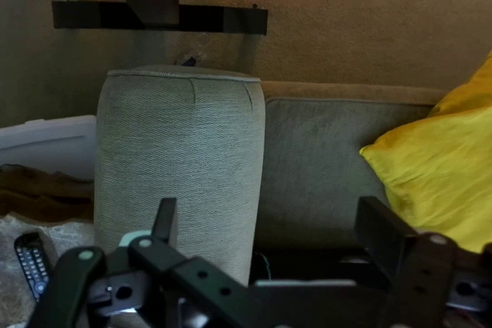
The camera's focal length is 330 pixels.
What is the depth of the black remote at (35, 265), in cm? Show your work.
Actual size ≈ 4.9 cm
Opposite edges: (23, 270), (48, 260)
Size in the image = √((48 − 23)² + (270 − 260)²) = 27 px
Depth = focal length × actual size / size in the image = 330 × 4.9 / 27 = 59.9 cm
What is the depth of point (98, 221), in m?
0.536
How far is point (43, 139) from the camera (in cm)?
98.8
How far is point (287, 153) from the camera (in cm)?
75.7
